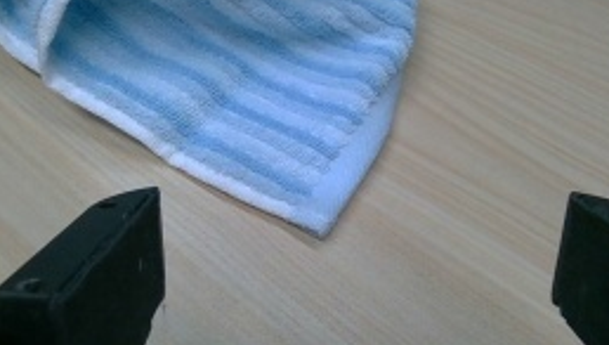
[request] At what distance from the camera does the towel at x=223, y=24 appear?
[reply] ~195 millimetres.
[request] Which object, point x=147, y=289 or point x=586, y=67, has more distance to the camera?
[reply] Point x=586, y=67.
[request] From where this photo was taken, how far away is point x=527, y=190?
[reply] ~196 millimetres.
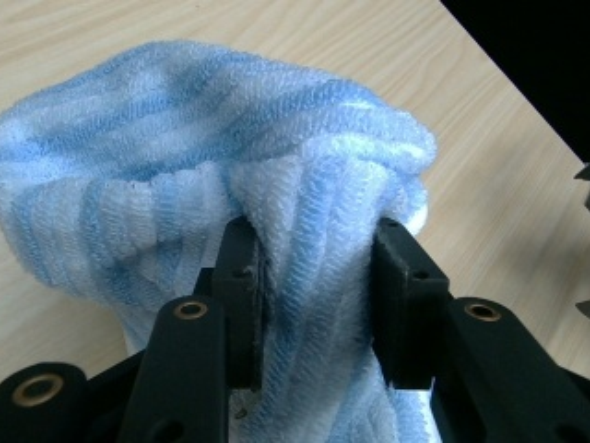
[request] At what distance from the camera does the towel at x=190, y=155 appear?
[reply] ~108 millimetres.
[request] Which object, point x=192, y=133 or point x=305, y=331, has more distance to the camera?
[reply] Point x=192, y=133.
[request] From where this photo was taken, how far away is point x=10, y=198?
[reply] ~97 millimetres.
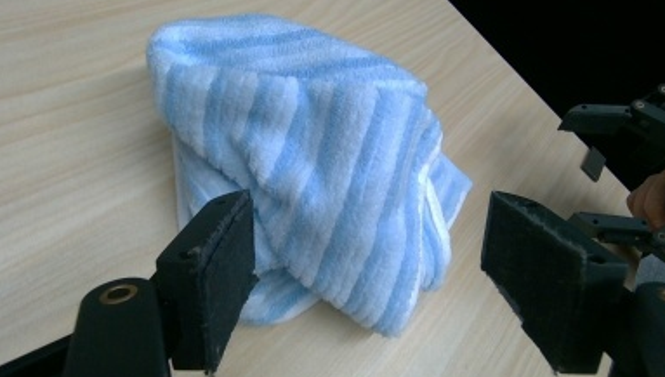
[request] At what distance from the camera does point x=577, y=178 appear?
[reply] ~368 millimetres.
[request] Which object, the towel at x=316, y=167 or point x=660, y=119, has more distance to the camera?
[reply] Point x=660, y=119.
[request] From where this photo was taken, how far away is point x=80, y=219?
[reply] ~181 millimetres.
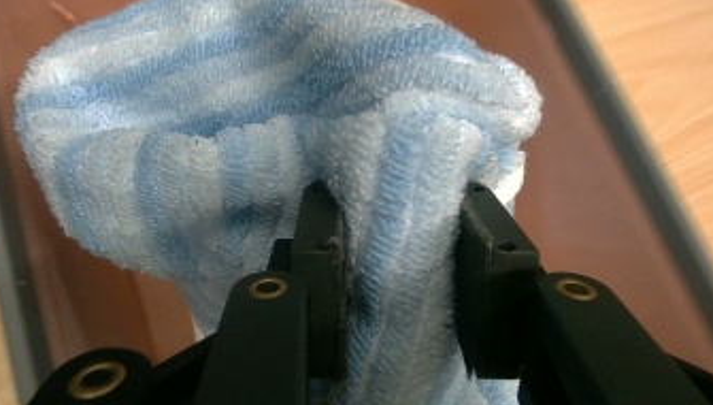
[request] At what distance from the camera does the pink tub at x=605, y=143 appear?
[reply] ~173 millimetres.
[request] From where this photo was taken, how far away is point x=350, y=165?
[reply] ~88 millimetres.
